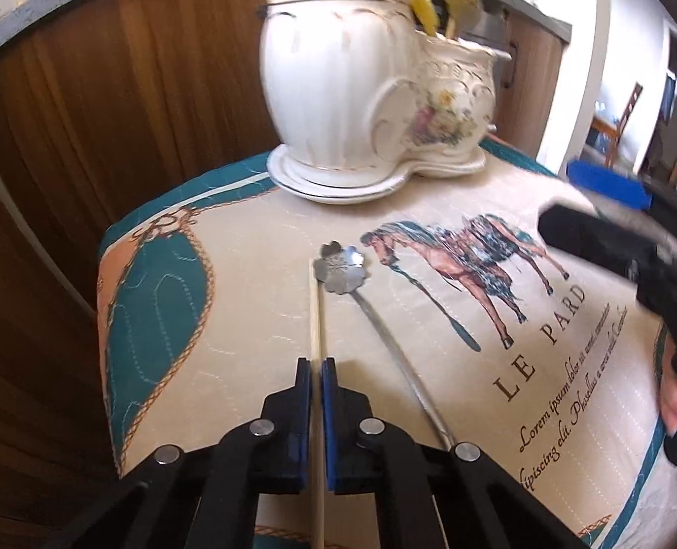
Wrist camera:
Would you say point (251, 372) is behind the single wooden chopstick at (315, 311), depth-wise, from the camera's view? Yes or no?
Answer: no
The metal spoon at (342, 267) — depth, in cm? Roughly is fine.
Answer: 16
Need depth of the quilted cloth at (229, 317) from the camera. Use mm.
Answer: 143
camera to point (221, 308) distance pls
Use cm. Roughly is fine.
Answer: 15
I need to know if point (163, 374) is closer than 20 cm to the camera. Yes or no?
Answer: yes
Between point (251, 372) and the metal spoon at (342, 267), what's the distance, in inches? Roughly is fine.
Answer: 3
